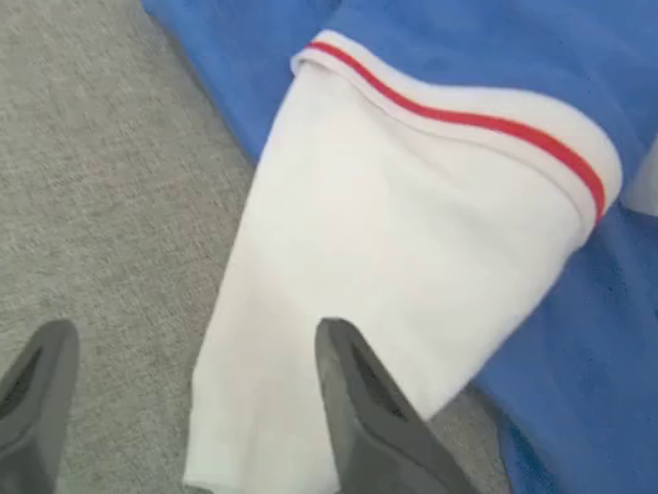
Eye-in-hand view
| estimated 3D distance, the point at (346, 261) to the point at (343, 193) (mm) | 19 |
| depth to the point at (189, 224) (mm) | 168 |
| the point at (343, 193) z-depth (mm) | 166 |
